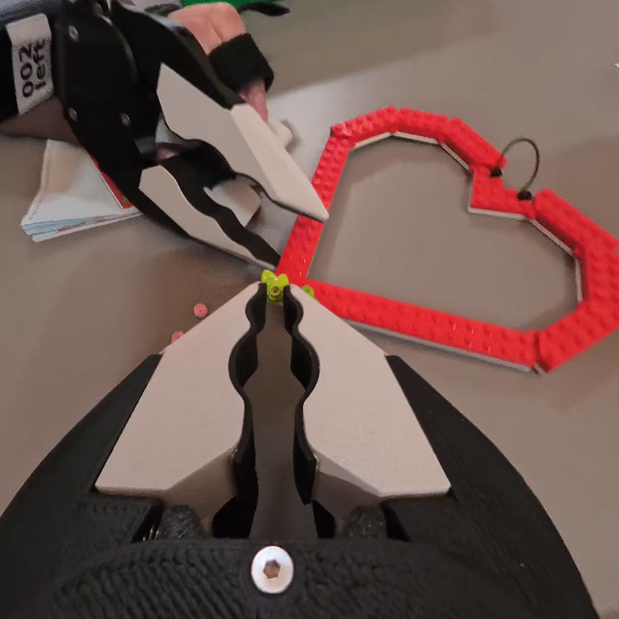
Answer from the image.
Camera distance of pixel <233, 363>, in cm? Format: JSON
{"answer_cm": 9.2}
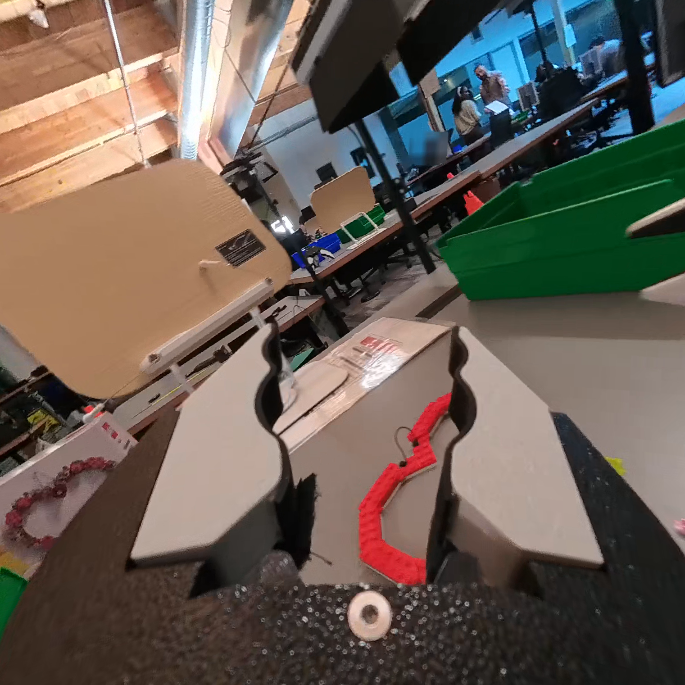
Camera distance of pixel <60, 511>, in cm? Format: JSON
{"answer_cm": 40.9}
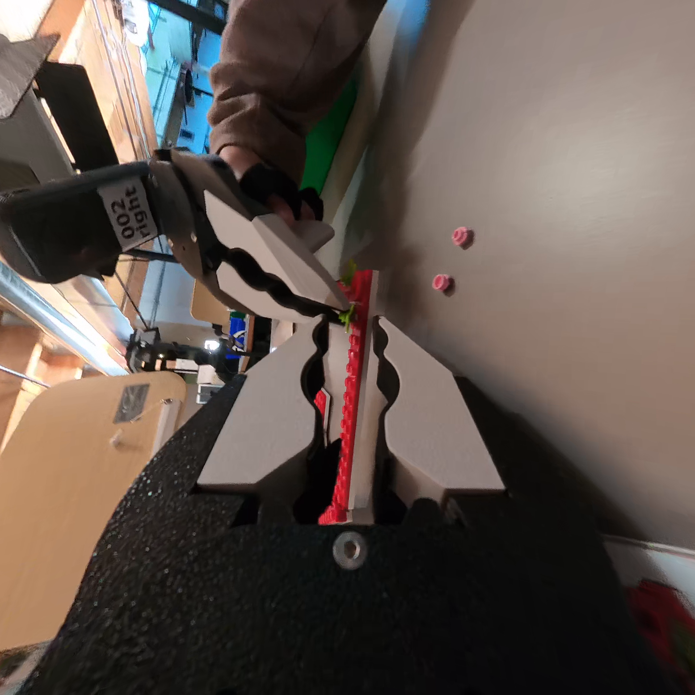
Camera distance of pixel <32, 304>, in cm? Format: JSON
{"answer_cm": 281.9}
